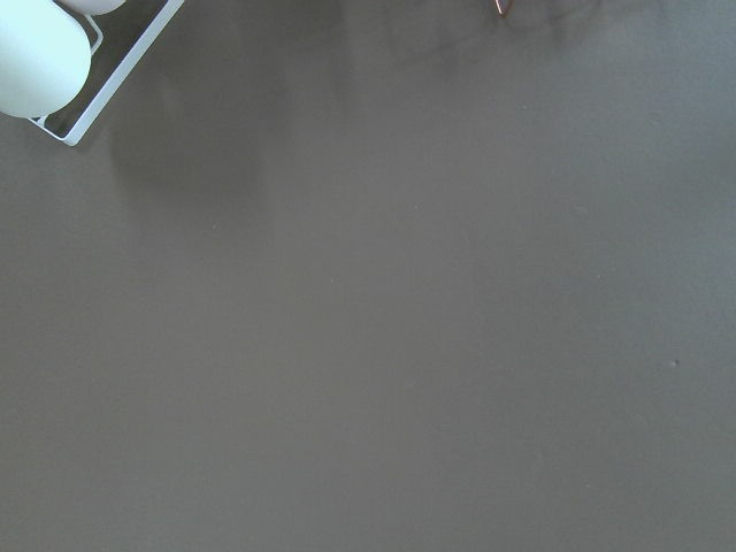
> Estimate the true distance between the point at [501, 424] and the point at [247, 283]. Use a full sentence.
The straight-line distance between the point at [501, 424] and the point at [247, 283] is 219 mm.
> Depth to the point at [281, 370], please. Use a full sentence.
The depth at the point at [281, 370] is 401 mm.
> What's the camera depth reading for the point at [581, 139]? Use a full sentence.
The estimated depth of the point at [581, 139] from the camera is 419 mm.
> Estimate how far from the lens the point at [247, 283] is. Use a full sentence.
Looking through the camera, the point at [247, 283] is about 406 mm away.
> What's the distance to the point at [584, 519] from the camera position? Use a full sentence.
The point at [584, 519] is at a depth of 394 mm.
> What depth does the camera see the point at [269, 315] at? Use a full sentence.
The point at [269, 315] has a depth from the camera of 405 mm.
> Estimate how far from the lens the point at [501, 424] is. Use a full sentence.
The z-distance from the camera to the point at [501, 424] is 399 mm.
